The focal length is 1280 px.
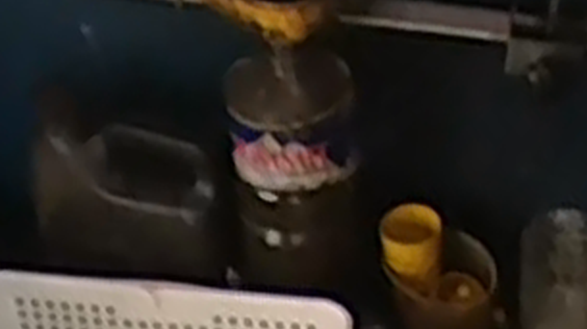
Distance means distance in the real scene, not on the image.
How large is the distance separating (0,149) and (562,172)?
37.1 centimetres

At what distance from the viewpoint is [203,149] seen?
76.5 cm

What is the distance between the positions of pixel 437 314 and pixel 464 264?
0.141ft

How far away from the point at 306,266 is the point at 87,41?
195mm

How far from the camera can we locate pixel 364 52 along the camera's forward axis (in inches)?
34.03

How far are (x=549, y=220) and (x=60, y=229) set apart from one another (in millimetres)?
317

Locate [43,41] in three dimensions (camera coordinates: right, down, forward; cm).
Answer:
(-15.5, -7.6, 81.2)

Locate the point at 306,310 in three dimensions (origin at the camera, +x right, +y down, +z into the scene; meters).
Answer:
(0.008, 0.088, 0.766)

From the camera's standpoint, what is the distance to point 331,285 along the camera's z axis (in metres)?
0.80

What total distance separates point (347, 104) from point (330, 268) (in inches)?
4.57

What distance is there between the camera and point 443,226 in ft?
2.67

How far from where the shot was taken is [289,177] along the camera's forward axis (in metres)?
0.73

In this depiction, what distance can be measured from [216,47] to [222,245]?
12.2 centimetres

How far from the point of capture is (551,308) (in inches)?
31.89

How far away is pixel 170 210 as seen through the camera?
2.555 ft

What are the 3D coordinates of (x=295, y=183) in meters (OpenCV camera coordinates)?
(0.001, 0.011, 0.734)

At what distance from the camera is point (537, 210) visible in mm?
836

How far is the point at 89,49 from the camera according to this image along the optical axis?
2.628 ft
